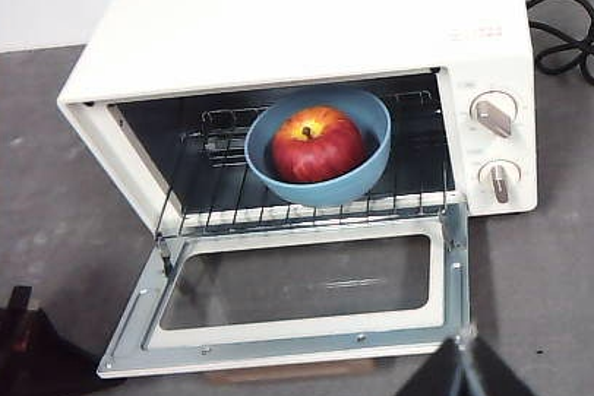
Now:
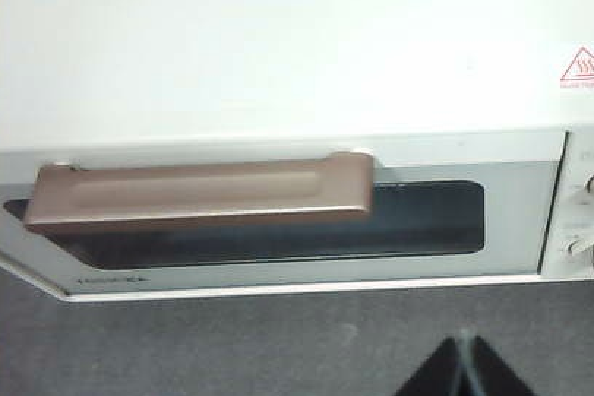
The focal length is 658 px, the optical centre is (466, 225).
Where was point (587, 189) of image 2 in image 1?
[470, 115]
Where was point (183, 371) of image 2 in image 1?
[231, 285]
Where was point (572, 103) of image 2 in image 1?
[446, 51]
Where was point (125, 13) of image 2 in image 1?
[216, 31]
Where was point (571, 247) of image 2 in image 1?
[479, 174]
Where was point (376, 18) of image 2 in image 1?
[347, 24]
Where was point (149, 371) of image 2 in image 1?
[209, 285]
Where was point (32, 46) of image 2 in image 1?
[167, 46]
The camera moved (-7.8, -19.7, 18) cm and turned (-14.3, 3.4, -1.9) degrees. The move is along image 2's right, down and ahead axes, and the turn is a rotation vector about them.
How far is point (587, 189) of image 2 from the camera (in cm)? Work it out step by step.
Match in image 1: (470, 115)
Lens distortion: small
Without the rotation = (470, 115) rotated by (14.3, -3.4, 1.9) degrees = (436, -66)
Disparity in y = -66 - 189 = -255 px
Pixels from centre = -66 - 225 = -291 px
Depth = (focal length * move down - pixels from centre * move ahead) / disparity = (658 * (-19.7) - (-291) * 18) / (-255) = (-12962.6 - (-5238)) / (-255) = -7724.6 / (-255) = 30.3 cm
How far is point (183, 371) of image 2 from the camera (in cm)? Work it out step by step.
Match in image 1: (231, 285)
Lens distortion: small
Without the rotation = (231, 285) rotated by (14.3, -3.4, 1.9) degrees = (184, 110)
Disparity in y = 110 - 371 = -261 px
Pixels from centre = 110 - 225 = -115 px
Depth = (focal length * move down - pixels from centre * move ahead) / disparity = (658 * (-19.7) - (-115) * 18) / (-261) = (-12962.6 - (-2070)) / (-261) = -10892.6 / (-261) = 41.7 cm
